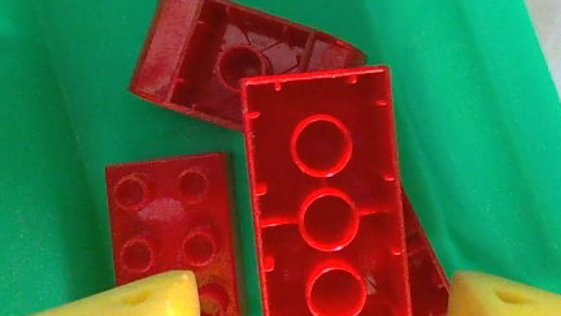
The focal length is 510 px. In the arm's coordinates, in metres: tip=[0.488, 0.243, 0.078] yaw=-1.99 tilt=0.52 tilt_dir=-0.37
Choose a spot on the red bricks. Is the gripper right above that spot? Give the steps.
Red bricks: pixel (329, 229)
Where the gripper would land: (325, 274)
Gap right in the image ≈ 0.000 m
Gap up in the image ≈ 0.010 m
Image right, in the arm's axes = (cos(yaw), sin(yaw)) = (cos(-1.99), sin(-1.99)) = (-0.407, -0.913)
Image up, in the arm's axes = (-sin(yaw), cos(yaw)) = (0.913, -0.407)
Move = gap right × image right + gap up × image up = 0.000 × (-0.407, -0.913) + 0.010 × (0.913, -0.407) = (0.009, -0.004) m
Goal = tip + move = (0.488, 0.243) + (0.009, -0.004) = (0.497, 0.239) m
Distance to move = √(0.009² + (-0.004)²) = 0.010 m
Lined up (within 0.02 m)? 0.010 < 0.02, so yes
